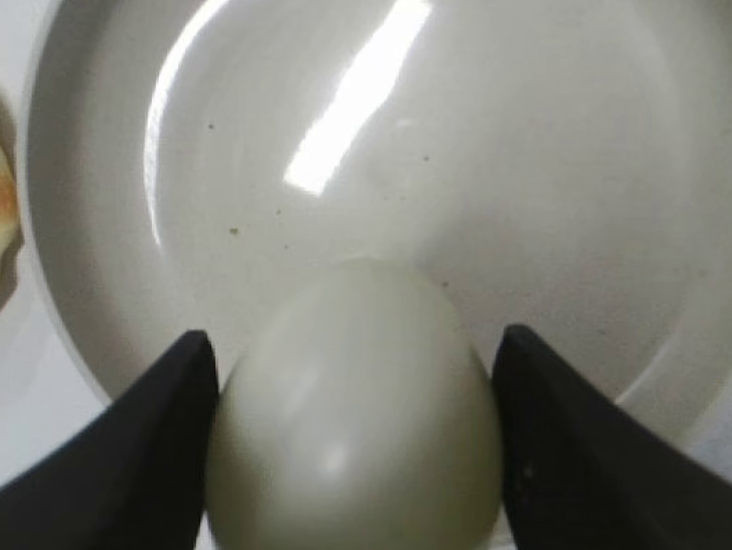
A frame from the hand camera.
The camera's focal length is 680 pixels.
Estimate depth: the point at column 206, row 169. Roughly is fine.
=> Somewhere near 8 in.
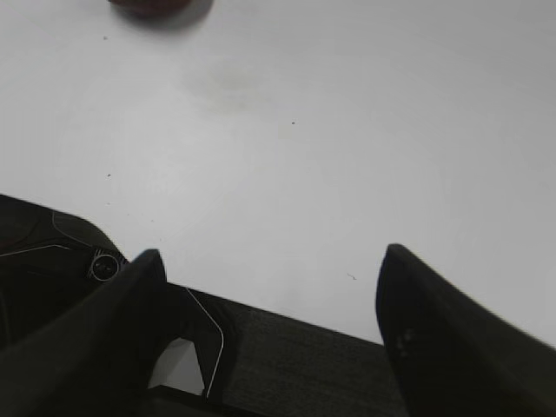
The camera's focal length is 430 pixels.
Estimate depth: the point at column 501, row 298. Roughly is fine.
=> Somewhere near 11 in.
